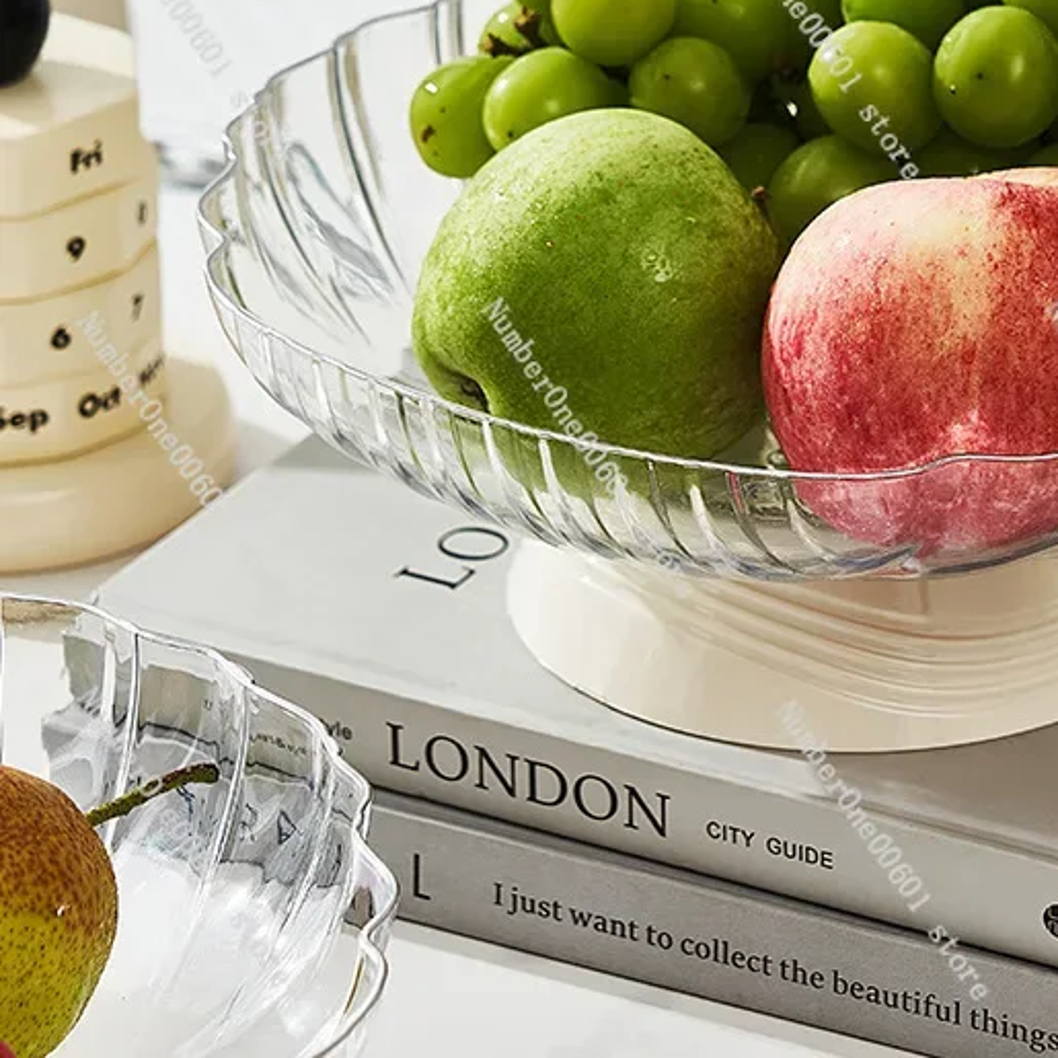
Give me the depth of the gray book seen at column 976, row 822. Report lengths in cm. Answer in JSON.
=> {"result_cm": 78.2}
Say the depth of the red apple. Report lengths in cm. Answer in JSON.
=> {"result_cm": 75.8}
Which of the green pear seen at column 600, row 286 and pixel column 7, row 109 is at the front, depth-wise? Answer in JSON.
=> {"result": "green pear seen at column 600, row 286"}
What's the camera's distance to the white ceramic object seen at column 859, row 646 in cm? Answer in JSON.
=> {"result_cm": 81.2}
